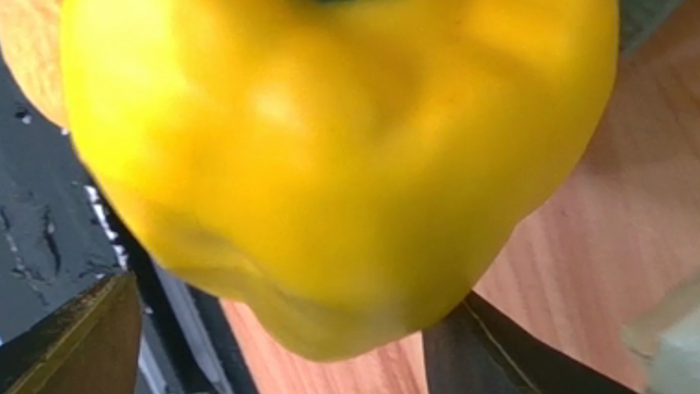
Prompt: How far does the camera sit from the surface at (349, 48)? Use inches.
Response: 3.9 inches or so.

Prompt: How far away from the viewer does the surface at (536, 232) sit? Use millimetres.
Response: 188 millimetres from the camera.

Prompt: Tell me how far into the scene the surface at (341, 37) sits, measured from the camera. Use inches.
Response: Depth: 3.9 inches.

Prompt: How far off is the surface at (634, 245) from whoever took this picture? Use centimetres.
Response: That's 17.7 centimetres.

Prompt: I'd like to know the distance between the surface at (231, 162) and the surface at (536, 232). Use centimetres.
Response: It's about 10.5 centimetres.

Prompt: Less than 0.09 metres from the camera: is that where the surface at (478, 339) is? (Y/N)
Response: N

